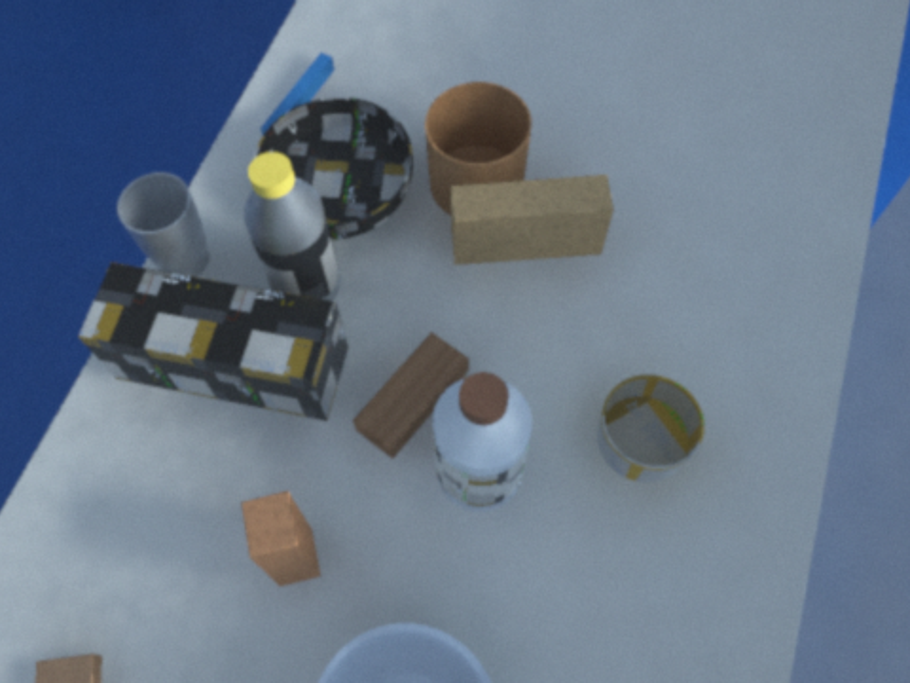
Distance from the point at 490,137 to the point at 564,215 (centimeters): 13.8
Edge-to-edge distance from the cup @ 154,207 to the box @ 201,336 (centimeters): 2.6
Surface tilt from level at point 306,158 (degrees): 0
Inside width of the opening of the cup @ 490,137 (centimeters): 8.2
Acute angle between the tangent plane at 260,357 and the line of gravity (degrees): 90
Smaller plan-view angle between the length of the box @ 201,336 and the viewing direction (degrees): 78
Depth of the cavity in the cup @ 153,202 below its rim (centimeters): 8.0
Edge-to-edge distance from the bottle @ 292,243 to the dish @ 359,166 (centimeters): 0.6
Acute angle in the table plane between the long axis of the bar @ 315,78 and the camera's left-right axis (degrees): 61
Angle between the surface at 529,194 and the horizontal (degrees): 0
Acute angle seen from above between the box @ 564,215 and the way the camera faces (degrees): 86
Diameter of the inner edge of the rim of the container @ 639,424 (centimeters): 6.8
